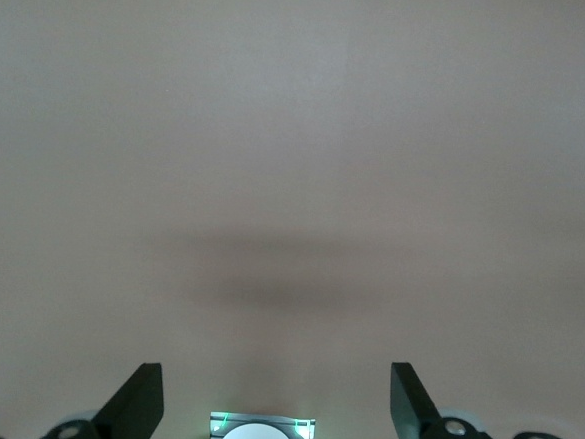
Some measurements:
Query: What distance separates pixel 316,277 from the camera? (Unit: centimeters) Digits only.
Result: 64.9
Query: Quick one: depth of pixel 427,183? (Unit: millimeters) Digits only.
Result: 612
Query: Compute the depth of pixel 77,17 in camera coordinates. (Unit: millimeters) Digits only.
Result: 575
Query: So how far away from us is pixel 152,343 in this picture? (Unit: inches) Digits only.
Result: 26.8
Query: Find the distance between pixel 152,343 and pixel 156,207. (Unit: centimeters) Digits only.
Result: 24.4
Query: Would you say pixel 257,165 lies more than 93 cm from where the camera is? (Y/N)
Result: N.
